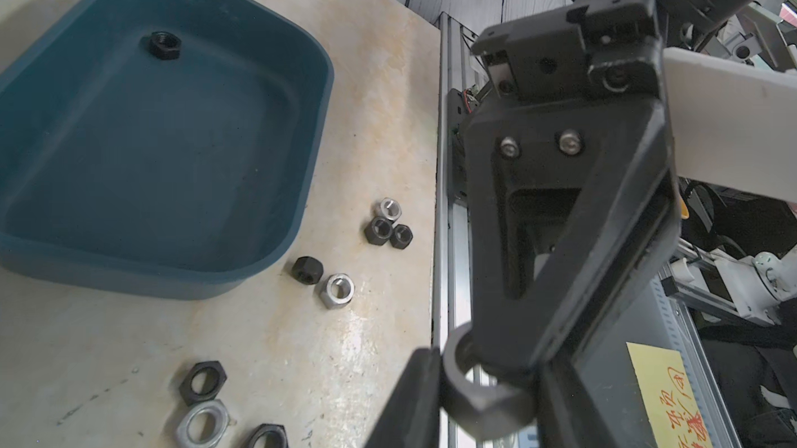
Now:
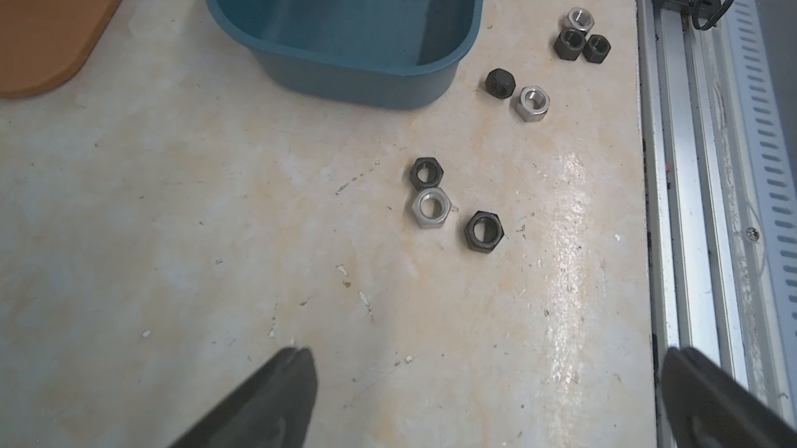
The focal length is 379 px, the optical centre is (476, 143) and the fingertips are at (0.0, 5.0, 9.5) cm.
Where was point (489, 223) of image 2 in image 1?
[272, 437]
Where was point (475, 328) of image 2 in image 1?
out of view
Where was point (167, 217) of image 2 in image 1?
out of view
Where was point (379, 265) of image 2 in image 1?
out of view
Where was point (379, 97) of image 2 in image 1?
[158, 288]
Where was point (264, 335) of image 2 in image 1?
out of view
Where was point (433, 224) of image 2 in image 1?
out of view
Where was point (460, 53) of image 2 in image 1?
[270, 260]
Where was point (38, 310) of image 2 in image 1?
out of view
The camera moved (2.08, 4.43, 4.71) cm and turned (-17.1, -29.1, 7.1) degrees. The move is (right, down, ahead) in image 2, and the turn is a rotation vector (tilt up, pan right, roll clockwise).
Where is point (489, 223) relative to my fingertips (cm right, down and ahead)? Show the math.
Match in image 1: (272, 437)
Lens distortion: small, but non-square pixels can throw off triangulation
Depth: about 25.5 cm
Right of the camera: about 0.8 cm
Down from the camera: about 5.0 cm
Offset = (right, down, depth) - fingertips = (0.8, 5.0, 25.5) - (0.0, 5.0, 9.5) = (0.8, 0.0, 16.0) cm
Between the fingers? no
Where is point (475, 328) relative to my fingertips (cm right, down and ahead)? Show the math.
Match in image 1: out of view, so can't triangulate
Depth: about 23.3 cm
Right of the camera: about -0.1 cm
Down from the camera: about 10.6 cm
Offset = (right, down, depth) - fingertips = (-0.1, 10.6, 23.3) - (0.0, 5.0, 9.5) = (-0.1, 5.6, 13.8) cm
Between the fingers? no
